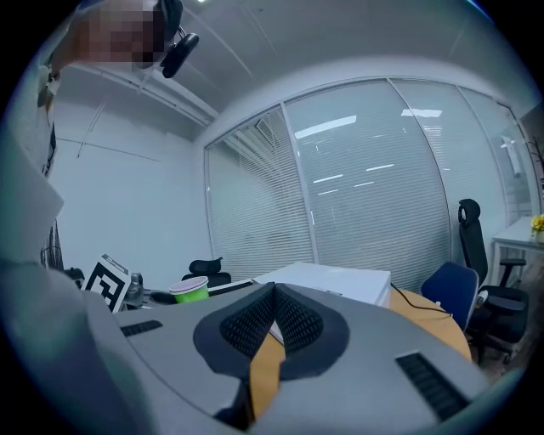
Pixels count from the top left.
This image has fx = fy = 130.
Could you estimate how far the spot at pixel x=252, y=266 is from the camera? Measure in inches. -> The spot at pixel x=252, y=266 sits about 45.0 inches away.
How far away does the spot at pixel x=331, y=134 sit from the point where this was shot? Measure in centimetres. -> Maybe 86.7 centimetres.
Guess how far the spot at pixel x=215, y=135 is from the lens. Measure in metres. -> The spot at pixel x=215, y=135 sits about 1.412 metres away.
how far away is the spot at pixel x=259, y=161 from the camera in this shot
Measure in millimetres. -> It's about 1139 millimetres away.
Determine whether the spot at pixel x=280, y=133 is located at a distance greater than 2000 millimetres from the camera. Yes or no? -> no
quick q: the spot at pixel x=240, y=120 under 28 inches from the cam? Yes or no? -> no
